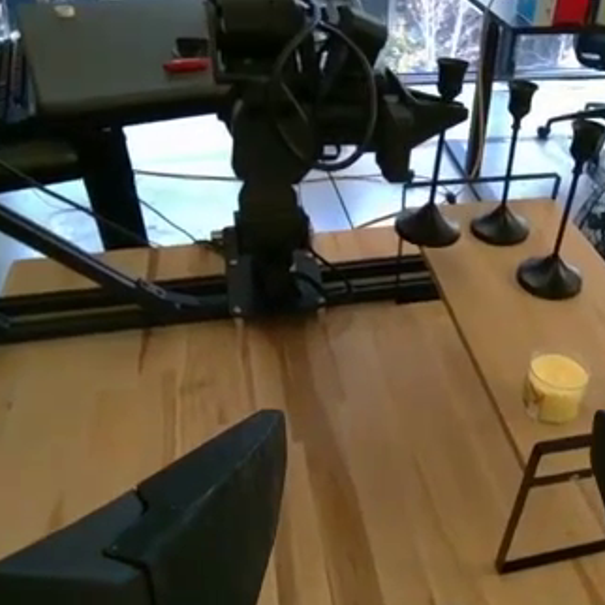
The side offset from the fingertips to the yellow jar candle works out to 11.9 centimetres to the right.
